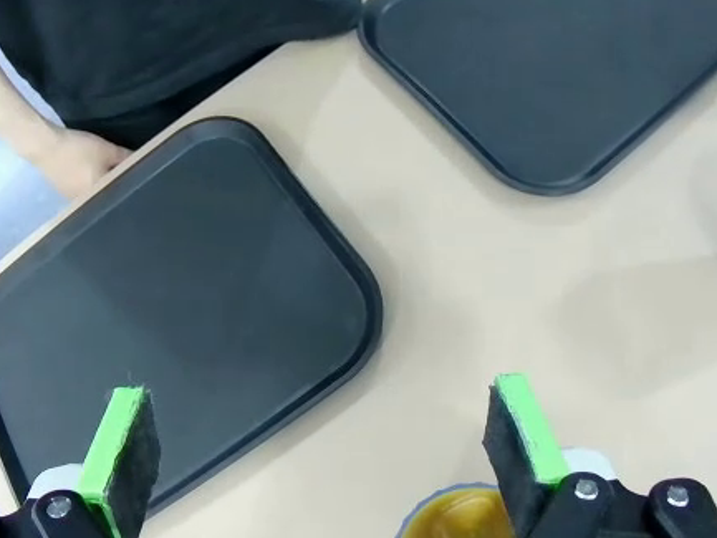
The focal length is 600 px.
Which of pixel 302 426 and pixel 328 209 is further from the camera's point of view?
pixel 328 209

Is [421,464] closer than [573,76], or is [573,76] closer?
[421,464]

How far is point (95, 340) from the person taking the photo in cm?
45.8

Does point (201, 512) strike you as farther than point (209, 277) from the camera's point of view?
No

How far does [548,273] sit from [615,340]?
0.220 feet

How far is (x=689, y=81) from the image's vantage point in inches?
17.02

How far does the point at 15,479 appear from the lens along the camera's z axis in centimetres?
42.1

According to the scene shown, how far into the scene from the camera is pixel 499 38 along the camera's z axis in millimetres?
479

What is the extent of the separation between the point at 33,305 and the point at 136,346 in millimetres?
121

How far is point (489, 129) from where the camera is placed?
1.488 ft

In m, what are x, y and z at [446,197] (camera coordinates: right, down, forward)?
(0.066, -0.053, 0.446)

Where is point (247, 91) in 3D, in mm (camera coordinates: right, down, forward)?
(-99, -158, 514)

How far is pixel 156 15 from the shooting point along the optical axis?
452mm

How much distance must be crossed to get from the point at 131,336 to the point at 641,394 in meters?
0.382

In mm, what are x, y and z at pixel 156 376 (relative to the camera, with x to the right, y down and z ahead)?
(-154, 84, 438)

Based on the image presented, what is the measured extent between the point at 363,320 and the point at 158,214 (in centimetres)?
20.0

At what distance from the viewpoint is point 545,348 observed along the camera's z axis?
396 mm

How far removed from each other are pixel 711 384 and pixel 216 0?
489mm

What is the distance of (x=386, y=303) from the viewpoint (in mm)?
429

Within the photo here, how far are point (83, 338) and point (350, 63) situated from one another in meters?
0.328

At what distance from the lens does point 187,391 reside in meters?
0.430
